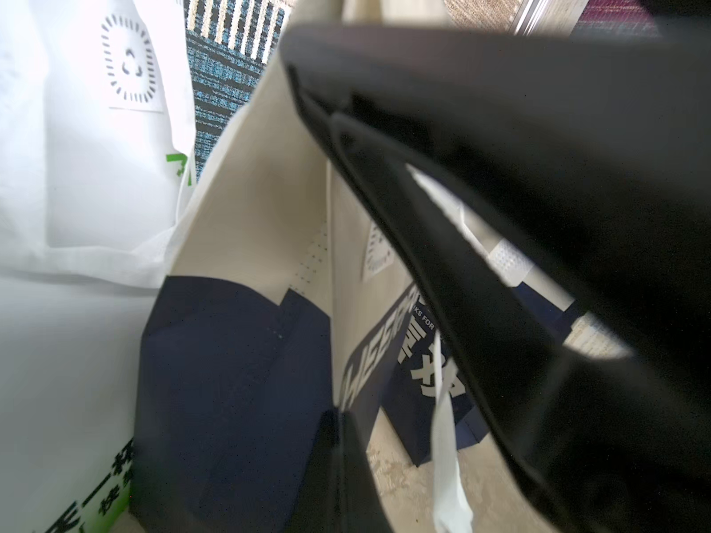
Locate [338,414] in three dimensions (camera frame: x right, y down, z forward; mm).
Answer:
(-5, 41, 91)

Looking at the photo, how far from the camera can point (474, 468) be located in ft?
1.01

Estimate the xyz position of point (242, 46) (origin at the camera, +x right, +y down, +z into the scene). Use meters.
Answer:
(-0.137, -0.250, 0.349)

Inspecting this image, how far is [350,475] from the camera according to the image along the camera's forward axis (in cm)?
7.1

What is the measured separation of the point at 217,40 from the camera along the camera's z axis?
33.2cm

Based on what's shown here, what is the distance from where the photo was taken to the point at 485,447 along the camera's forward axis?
1.092 feet

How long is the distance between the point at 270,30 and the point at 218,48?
2.69 inches

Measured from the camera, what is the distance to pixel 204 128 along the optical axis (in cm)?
37.2

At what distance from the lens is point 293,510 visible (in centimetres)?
6.3

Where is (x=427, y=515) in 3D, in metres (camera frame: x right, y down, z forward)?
(0.057, 0.189, 0.250)

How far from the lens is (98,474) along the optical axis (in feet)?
0.42

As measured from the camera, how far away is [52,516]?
114 mm

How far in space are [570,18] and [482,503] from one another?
0.72 m

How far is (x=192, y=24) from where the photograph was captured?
0.31 m

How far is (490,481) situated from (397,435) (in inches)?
3.84

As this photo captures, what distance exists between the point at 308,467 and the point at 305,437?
0.106 feet
